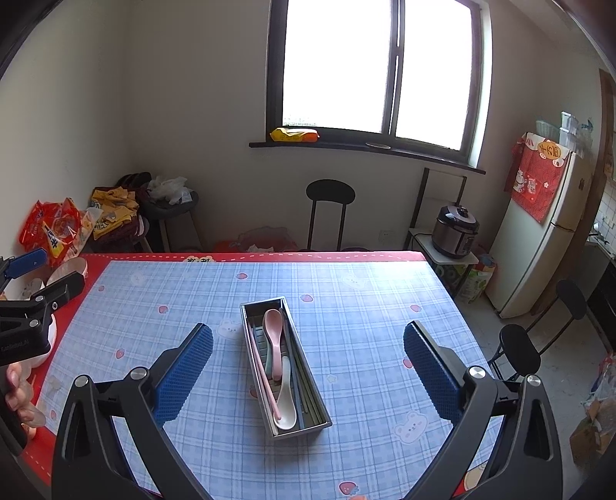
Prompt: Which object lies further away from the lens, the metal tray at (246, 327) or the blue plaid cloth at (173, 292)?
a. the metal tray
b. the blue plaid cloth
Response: b

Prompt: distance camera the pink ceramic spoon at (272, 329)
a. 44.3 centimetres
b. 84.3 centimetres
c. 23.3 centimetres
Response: a

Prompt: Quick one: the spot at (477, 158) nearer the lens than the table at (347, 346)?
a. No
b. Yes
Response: a

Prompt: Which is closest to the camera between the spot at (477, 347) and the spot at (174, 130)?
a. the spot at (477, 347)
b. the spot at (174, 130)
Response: a

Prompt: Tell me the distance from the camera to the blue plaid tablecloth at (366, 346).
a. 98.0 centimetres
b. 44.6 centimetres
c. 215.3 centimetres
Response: b

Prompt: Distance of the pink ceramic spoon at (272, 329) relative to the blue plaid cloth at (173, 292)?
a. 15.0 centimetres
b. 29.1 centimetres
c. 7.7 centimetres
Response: b

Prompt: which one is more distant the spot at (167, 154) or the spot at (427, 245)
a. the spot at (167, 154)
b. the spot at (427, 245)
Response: b

